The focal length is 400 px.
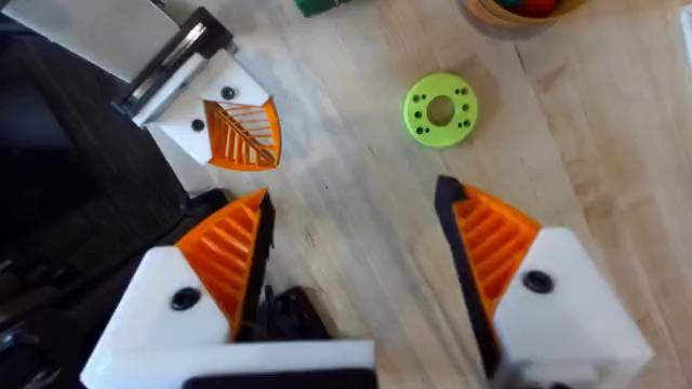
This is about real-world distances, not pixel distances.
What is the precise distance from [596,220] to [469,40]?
293 millimetres

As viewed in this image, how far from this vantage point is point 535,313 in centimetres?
10.9

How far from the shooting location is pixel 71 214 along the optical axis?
143.4 cm

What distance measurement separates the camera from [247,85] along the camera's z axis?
31.5cm

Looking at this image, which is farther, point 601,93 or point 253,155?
point 601,93

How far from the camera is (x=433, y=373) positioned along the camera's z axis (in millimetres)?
570

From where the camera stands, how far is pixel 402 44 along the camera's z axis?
1.584 feet

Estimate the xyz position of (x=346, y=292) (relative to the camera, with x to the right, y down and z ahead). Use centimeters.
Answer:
(-0.6, 14.3, 54.5)

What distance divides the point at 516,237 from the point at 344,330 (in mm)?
458

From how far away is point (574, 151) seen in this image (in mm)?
511

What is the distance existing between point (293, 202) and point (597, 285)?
429mm

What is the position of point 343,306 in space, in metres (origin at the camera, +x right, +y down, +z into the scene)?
(-0.010, 0.163, 0.549)

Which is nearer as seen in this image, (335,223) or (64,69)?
(335,223)

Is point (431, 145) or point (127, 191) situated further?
point (127, 191)

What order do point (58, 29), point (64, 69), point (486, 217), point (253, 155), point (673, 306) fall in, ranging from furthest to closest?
point (64, 69), point (673, 306), point (253, 155), point (58, 29), point (486, 217)

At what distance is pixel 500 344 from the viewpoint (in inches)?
4.14

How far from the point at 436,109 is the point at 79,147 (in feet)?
4.558

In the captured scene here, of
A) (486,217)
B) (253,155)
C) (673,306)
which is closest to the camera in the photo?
(486,217)

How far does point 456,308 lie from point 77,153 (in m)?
1.424

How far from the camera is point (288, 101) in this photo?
1.621ft

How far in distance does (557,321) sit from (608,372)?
16 millimetres

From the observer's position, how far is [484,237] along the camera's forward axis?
5.65 inches

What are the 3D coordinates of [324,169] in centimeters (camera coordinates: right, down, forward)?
(-3.3, -2.5, 51.1)
